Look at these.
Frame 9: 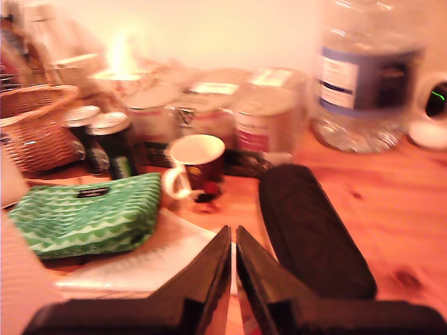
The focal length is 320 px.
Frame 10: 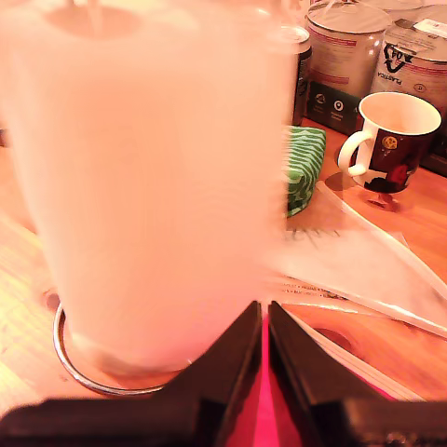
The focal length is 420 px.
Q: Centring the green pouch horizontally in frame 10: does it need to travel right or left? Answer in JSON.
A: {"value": "left"}
